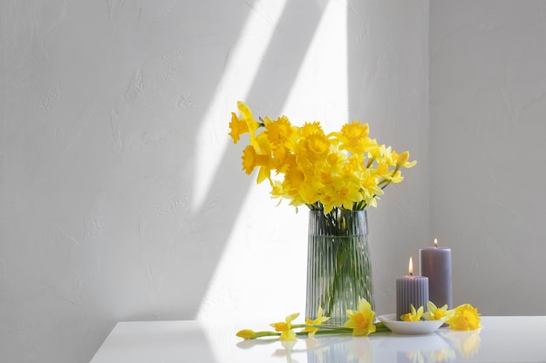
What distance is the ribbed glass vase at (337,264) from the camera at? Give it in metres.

2.085m

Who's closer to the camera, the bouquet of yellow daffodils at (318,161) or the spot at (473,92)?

the bouquet of yellow daffodils at (318,161)

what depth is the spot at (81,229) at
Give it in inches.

86.9in

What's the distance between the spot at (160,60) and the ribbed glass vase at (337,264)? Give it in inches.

23.8in

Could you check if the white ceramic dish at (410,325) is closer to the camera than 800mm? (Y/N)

N

